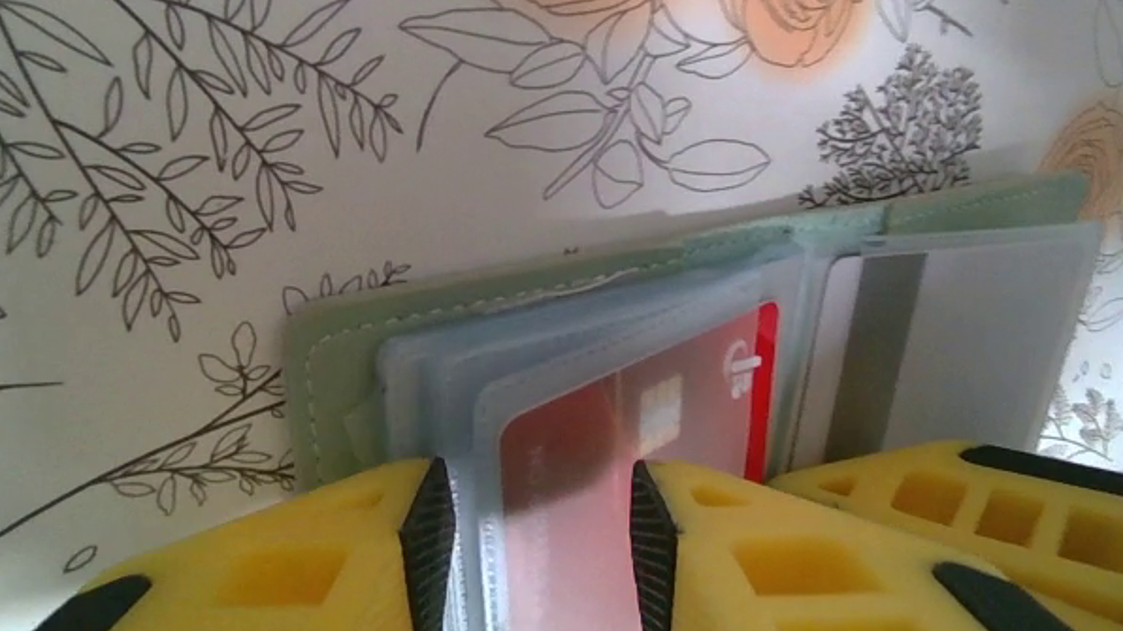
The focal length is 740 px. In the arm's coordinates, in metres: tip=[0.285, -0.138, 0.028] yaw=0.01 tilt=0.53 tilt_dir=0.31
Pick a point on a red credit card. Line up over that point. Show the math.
Red credit card: at (643, 402)
Going straight down, the gripper lands at: (539, 490)
Gap right in the picture ~ 0.018 m
Gap up in the picture ~ 0.007 m
Picture right, in the arm's axes = (cos(yaw), sin(yaw)) = (cos(0.01), sin(0.01)) = (1.000, 0.010)
Picture up, in the arm's axes = (-sin(yaw), cos(yaw)) = (-0.010, 1.000)
Move = gap right * picture right + gap up * picture up = 0.018 * (1.000, 0.010) + 0.007 * (-0.010, 1.000) = (0.018, 0.007) m
Goal = tip + move = (0.285, -0.138) + (0.018, 0.007) = (0.303, -0.131) m
Distance to move = sqrt(0.018**2 + 0.007**2) = 0.019 m
Lined up before moving (within 0.02 m)? 0.019 < 0.02, so yes
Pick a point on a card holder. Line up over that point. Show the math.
Card holder: at (340, 356)
Going straight down, the gripper lands at: (539, 490)
Gap right in the picture ~ -0.020 m
Gap up in the picture ~ 0.017 m
Picture right, in the arm's axes = (cos(yaw), sin(yaw)) = (cos(0.01), sin(0.01)) = (1.000, 0.010)
Picture up, in the arm's axes = (-sin(yaw), cos(yaw)) = (-0.010, 1.000)
Move = gap right * picture right + gap up * picture up = -0.020 * (1.000, 0.010) + 0.017 * (-0.010, 1.000) = (-0.020, 0.017) m
Goal = tip + move = (0.285, -0.138) + (-0.020, 0.017) = (0.265, -0.121) m
Distance to move = sqrt((-0.020)**2 + 0.017**2) = 0.026 m
Lined up before moving (within 0.02 m)? 0.026 >= 0.02, so no
